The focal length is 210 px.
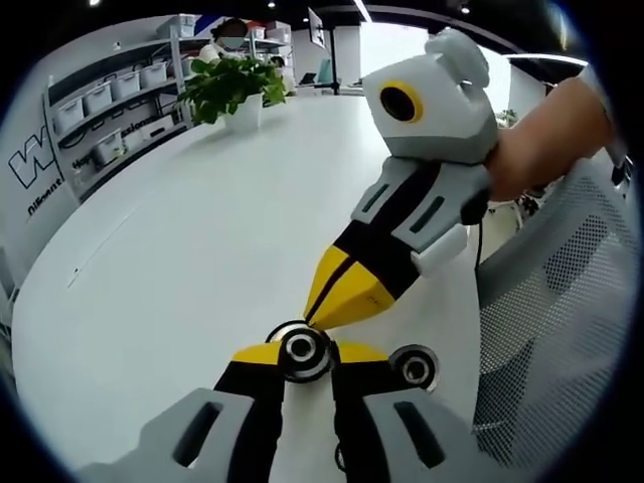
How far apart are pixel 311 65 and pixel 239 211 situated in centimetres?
551.0

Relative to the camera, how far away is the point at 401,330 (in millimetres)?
153

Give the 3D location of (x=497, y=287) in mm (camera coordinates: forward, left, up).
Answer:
(165, -192, -45)

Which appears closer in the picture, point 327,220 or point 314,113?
point 327,220

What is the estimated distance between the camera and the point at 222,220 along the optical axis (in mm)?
264

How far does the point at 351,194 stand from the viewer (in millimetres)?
292

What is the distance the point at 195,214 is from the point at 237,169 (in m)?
0.15

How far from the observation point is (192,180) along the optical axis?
372 millimetres

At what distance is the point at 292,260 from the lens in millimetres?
211

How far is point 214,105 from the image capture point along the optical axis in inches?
20.01

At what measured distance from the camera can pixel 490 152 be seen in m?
0.09

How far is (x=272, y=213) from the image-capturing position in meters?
0.27

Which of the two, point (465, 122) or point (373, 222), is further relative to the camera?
point (373, 222)

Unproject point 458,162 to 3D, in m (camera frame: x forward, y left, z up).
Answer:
(0.097, -0.081, 0.048)

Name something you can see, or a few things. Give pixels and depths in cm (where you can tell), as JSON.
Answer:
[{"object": "mesh chair", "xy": [564, 332]}, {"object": "small metal wheel", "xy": [302, 347], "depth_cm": 12.8}]

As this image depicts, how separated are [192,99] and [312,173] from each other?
1.722 ft

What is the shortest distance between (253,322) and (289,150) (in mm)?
387

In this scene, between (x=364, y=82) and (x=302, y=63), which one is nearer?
(x=364, y=82)
